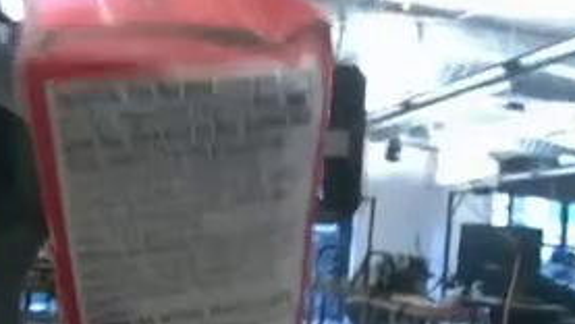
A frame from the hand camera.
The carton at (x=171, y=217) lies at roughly 0.3 feet from the camera.
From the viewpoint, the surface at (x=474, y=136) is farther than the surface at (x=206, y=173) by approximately 17.4 feet.
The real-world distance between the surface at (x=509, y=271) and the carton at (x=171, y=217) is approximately 14.6 feet.
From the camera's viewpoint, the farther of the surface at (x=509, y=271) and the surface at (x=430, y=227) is the surface at (x=430, y=227).
